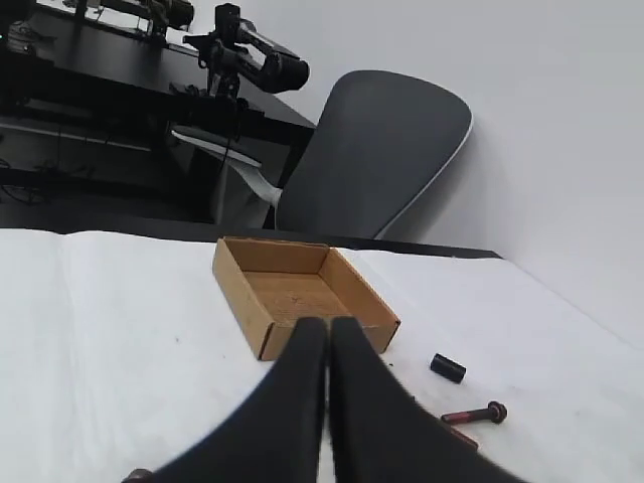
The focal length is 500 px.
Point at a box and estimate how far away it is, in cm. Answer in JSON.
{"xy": [240, 293], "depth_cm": 48.1}
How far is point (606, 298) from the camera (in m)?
0.817
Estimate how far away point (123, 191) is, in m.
2.104
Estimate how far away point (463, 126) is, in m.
1.006
